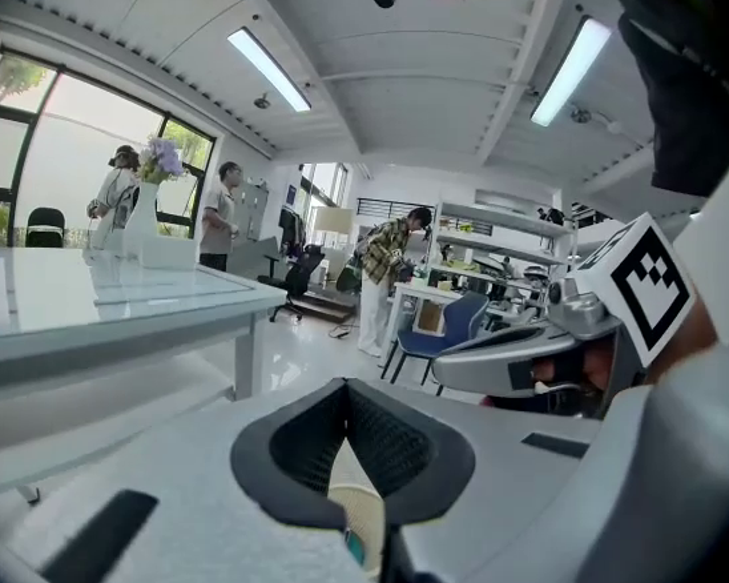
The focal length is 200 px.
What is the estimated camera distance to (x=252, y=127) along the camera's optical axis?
251.2 centimetres

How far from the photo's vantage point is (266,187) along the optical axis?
3066 mm

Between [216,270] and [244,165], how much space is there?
371.3 cm

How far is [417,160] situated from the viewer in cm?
281.6

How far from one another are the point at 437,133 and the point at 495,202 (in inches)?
287.19

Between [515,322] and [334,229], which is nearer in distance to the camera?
[515,322]

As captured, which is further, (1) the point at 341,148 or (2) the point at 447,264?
(1) the point at 341,148

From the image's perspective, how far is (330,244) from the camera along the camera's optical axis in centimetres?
515.7

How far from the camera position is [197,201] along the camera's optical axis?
2.456m

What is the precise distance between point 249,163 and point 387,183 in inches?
211.29

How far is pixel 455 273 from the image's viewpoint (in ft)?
8.005

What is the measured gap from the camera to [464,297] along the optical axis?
4.661ft

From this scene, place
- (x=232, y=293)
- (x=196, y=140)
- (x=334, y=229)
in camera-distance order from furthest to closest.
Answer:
(x=334, y=229) → (x=196, y=140) → (x=232, y=293)

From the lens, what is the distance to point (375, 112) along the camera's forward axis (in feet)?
6.921

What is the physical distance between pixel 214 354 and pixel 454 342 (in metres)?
1.753

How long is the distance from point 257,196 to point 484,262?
11.827ft

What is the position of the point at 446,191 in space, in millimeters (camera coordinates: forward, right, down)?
(7083, 3225, -3825)

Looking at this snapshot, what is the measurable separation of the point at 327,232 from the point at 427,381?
4.374 meters

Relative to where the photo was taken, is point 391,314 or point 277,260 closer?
point 391,314

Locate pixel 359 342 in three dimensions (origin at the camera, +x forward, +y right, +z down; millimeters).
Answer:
(2051, -43, 528)

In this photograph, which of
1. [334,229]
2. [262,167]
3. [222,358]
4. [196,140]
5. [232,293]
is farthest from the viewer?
[334,229]

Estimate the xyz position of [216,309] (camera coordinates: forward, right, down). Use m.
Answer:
(0.216, -0.186, 0.025)

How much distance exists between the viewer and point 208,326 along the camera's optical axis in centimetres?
22.5
